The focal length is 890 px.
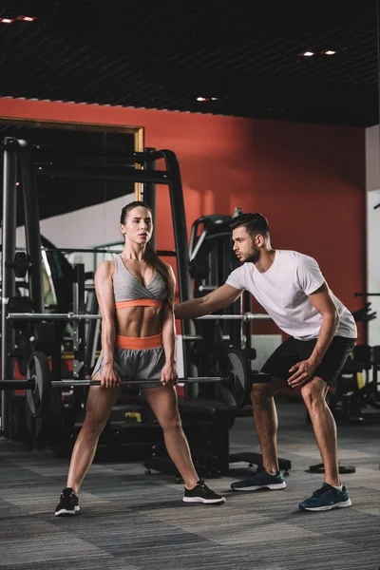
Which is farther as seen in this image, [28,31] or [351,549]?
[28,31]

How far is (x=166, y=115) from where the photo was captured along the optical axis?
886 cm

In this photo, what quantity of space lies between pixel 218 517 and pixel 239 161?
19.4 feet

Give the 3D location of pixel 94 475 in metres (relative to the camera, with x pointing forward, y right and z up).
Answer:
(4.99, -0.54, -1.07)

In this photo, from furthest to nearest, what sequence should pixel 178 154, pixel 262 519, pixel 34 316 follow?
pixel 178 154 > pixel 34 316 > pixel 262 519

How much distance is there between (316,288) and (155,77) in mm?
4387

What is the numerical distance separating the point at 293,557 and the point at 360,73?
567 centimetres

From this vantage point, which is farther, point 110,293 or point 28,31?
point 28,31

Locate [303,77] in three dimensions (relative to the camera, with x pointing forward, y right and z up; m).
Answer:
(7.93, 1.02, 1.86)

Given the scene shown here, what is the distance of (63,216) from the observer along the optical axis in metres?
9.12

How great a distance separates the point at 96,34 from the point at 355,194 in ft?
13.5

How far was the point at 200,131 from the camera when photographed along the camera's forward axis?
9031 millimetres

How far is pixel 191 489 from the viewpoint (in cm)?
405

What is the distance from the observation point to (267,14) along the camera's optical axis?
20.8 ft

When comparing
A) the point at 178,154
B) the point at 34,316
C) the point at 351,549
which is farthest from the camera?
the point at 178,154

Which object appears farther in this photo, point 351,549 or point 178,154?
point 178,154

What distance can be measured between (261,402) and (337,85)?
4.66 metres

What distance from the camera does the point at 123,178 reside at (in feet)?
20.4

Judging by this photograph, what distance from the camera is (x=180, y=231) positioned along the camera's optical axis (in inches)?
249

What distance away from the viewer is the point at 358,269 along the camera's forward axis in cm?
984

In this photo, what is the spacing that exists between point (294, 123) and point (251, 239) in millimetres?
5636

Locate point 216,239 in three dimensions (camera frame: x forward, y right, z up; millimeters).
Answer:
(7270, 214, 370)

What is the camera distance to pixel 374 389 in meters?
8.73
